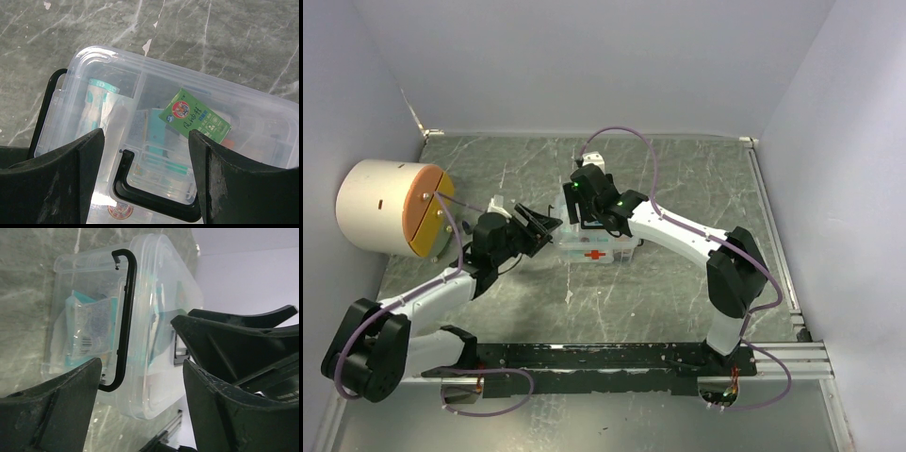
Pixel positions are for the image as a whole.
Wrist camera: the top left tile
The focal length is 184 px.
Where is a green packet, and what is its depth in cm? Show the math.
Pixel: (196, 119)
Edges: (170, 102), (221, 141)
Size in the image = √((221 − 170)² + (141 − 102)²) = 64 px
Actual size ≈ 5.5 cm
Distance = focal length × actual size / size in the image = 184 × 5.5 / 64 = 15.8 cm
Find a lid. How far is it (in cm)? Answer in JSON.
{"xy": [145, 140], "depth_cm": 16.1}
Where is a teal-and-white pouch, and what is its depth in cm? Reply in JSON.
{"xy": [96, 109], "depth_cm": 16.4}
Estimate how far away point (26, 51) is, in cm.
29.9
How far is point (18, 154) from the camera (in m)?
0.183
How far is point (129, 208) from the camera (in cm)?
16.2
